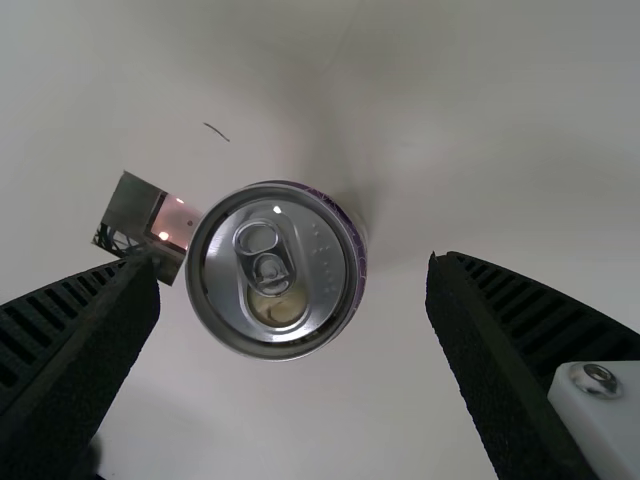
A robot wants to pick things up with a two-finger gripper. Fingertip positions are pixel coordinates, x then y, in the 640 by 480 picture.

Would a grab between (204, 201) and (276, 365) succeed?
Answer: Yes

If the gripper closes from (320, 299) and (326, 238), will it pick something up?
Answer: No

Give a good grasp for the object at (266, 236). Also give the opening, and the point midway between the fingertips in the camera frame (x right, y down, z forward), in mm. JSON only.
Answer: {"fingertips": [[309, 170], [323, 351]], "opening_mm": 90, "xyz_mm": [-2, 11, 194]}

